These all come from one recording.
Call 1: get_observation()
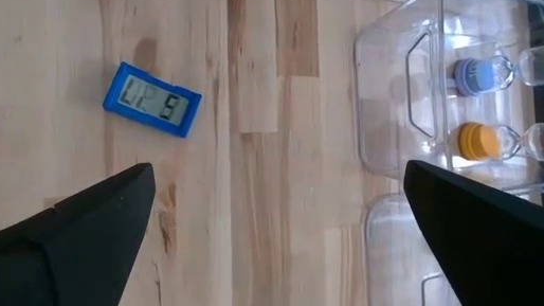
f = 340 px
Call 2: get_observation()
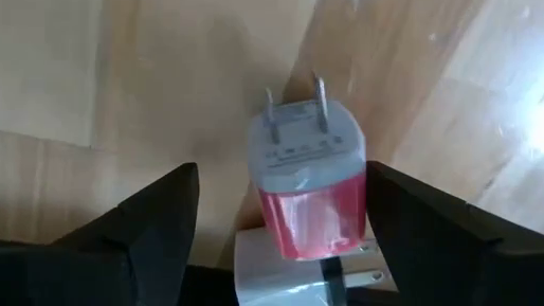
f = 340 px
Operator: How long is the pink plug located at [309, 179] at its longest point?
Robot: Roughly 4.5 centimetres.
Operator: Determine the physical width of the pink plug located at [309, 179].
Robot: Roughly 3.0 centimetres.
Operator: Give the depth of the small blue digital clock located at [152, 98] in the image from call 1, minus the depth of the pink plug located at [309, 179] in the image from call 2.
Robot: 16.4 centimetres.
